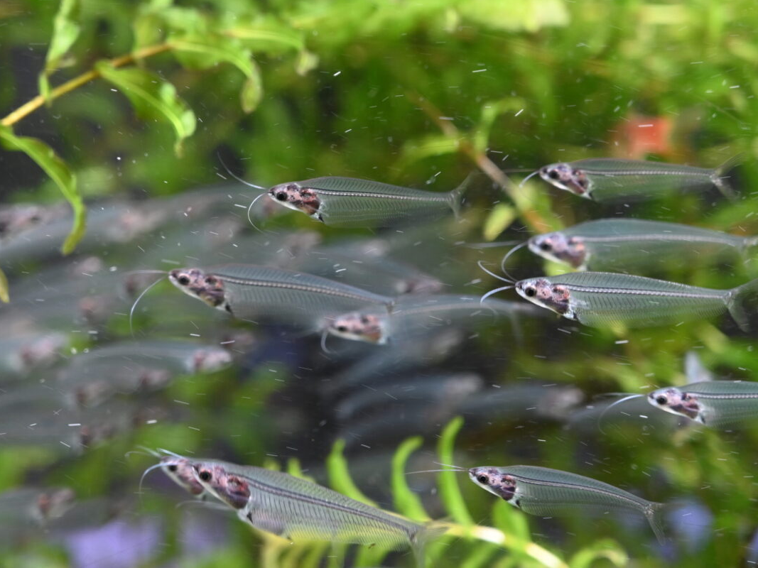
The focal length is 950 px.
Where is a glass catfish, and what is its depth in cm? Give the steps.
Location: (307, 509)
Edge pixels: (197, 477), (442, 532)
Size in the image = √((442 − 197)² + (532 − 477)²) = 251 px
Real size ≈ 6.8 cm
Distance = focal length × real size / size in the image = 950 × 6.8 / 251 = 25.7 cm
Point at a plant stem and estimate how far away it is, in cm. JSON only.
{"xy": [35, 106], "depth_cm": 25.8}
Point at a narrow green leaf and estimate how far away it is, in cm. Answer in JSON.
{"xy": [53, 172], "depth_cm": 25.5}
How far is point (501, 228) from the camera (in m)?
0.26
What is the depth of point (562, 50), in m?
0.26
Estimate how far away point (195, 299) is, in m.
0.26
